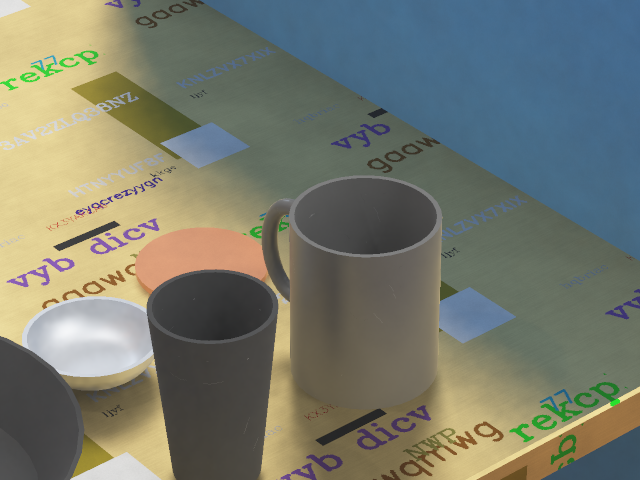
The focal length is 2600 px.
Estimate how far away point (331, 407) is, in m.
1.53
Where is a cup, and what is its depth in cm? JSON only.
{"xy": [214, 374], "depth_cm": 140.5}
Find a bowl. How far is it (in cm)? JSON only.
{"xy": [92, 341], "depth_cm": 157.9}
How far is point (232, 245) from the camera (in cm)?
167.0
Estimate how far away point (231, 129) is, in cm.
180.1
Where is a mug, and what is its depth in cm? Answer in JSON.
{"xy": [360, 299], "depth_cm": 148.6}
